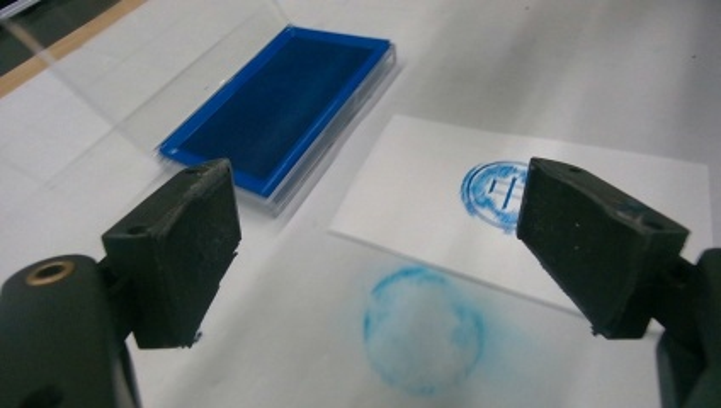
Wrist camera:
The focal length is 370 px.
Tell me the distance from the viewpoint to the spot at x=456, y=165.
0.186 m
Depth of the paper at pixel x=408, y=186 from the viewer?
0.184 m
Straight-line distance, the paper at pixel x=408, y=186 to the spot at x=51, y=102?
0.301 m
